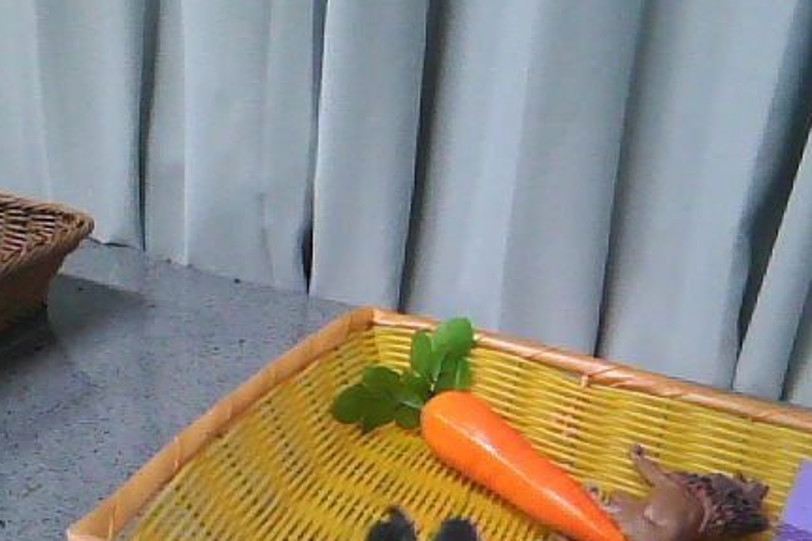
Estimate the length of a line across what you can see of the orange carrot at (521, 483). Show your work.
Physical size: about 3.1 cm
Edges: (507, 501), (545, 456)
Size in the image = sqrt((545 - 507)^2 + (501 - 456)^2) = 59 px
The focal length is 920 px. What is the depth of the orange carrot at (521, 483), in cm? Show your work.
Distance = focal length * physical size / size in the image = 920 * 3.1 / 59 = 48.3 cm
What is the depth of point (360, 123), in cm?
70.4
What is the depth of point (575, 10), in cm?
63.2
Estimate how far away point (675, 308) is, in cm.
70.7
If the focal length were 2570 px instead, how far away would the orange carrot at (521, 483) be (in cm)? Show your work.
Distance = focal length * physical size / size in the image = 2570 * 3.1 / 59 = 135.0 cm
